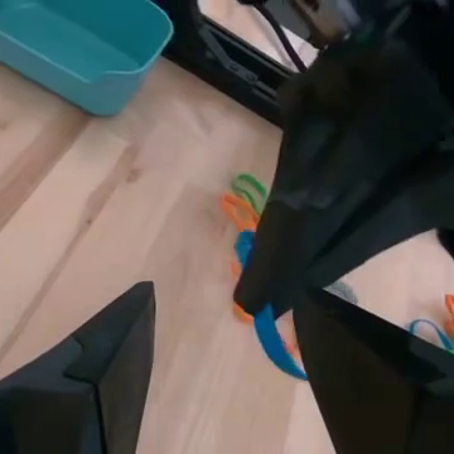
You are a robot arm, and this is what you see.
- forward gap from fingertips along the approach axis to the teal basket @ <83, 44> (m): 0.313
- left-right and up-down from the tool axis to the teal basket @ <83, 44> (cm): 10.5 to the left, then 8.3 up
